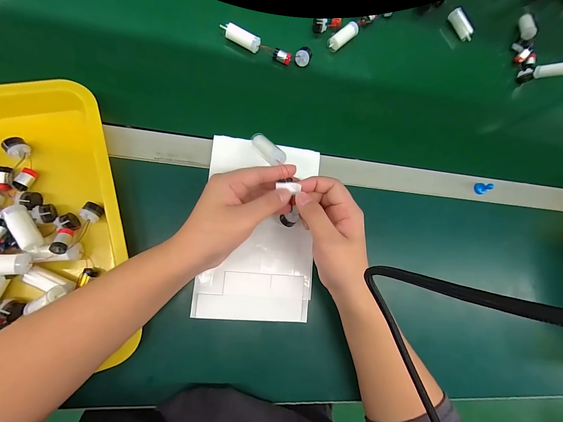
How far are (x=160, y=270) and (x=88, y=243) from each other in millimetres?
139

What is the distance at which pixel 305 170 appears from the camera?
0.39 metres

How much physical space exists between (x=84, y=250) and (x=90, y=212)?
4.7cm

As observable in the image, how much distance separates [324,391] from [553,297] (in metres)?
0.43

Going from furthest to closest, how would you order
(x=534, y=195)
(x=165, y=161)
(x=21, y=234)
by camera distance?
1. (x=534, y=195)
2. (x=165, y=161)
3. (x=21, y=234)

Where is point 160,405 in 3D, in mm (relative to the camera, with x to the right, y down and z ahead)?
(-142, 227, 316)

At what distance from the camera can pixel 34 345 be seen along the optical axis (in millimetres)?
227

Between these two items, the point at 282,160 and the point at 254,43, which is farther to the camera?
the point at 254,43

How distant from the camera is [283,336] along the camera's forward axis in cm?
35.8

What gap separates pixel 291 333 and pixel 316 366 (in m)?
0.05

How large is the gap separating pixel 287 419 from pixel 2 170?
43.3 cm

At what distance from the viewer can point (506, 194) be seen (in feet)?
1.44

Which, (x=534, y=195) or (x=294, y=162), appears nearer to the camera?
(x=294, y=162)

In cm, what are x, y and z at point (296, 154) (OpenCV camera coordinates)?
(2.1, -8.1, 39.1)

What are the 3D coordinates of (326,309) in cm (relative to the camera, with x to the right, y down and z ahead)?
(6.0, 13.1, 36.0)

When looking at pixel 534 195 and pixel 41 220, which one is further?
pixel 534 195

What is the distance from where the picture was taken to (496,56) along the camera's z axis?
55.5 centimetres

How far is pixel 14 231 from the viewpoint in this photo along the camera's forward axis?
0.932 feet

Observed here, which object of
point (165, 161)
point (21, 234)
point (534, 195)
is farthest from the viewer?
point (534, 195)

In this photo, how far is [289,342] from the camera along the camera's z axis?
35.6 cm

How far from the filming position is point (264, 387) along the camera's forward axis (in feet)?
1.10

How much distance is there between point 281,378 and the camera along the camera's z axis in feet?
1.12

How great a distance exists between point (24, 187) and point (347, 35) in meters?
0.49
